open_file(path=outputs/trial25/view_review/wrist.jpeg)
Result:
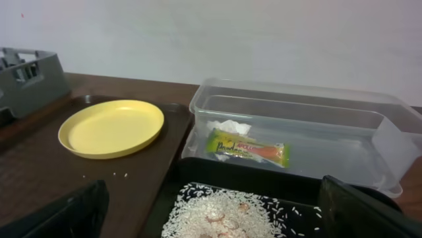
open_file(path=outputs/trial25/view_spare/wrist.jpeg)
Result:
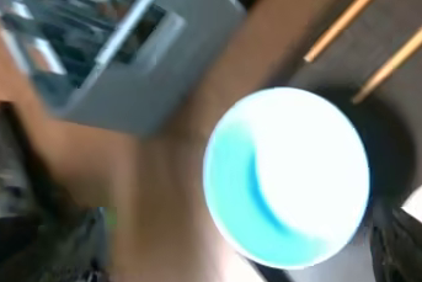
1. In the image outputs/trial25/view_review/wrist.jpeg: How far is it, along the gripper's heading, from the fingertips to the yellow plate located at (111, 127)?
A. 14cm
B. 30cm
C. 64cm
B.
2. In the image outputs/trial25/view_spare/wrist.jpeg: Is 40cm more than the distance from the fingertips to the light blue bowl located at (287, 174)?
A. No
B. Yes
B.
